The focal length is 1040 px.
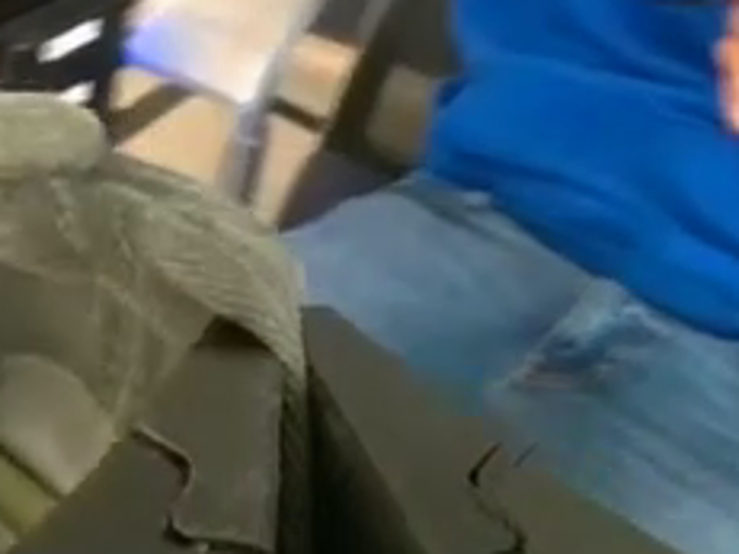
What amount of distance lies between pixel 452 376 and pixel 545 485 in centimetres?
60.5

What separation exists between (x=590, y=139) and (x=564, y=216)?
0.056m

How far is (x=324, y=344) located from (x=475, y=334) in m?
0.600

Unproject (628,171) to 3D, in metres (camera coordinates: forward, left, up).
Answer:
(0.732, -0.172, 0.073)

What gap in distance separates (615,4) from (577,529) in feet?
2.373

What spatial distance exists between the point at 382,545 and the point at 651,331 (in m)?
0.655

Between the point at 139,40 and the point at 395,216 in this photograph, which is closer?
the point at 139,40

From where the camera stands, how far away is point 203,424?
0.077 m

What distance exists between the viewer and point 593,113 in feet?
2.448

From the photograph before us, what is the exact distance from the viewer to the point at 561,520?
6.8 centimetres

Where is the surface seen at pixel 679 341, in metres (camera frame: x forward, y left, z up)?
(0.710, -0.195, -0.039)

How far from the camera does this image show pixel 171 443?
0.073 m

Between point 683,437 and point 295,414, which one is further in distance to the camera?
point 683,437

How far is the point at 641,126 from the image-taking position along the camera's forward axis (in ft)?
2.411

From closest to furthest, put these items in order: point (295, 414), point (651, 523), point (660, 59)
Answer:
point (295, 414) → point (651, 523) → point (660, 59)

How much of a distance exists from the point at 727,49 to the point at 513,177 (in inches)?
9.82

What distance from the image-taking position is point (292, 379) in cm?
8.9

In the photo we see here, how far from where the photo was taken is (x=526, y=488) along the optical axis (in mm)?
72

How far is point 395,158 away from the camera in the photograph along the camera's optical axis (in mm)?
989

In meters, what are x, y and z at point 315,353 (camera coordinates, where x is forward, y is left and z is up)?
(0.094, 0.005, -0.007)

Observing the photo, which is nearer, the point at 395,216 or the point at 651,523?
the point at 651,523

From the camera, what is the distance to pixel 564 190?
747 millimetres

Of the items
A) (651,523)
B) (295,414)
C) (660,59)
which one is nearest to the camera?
(295,414)
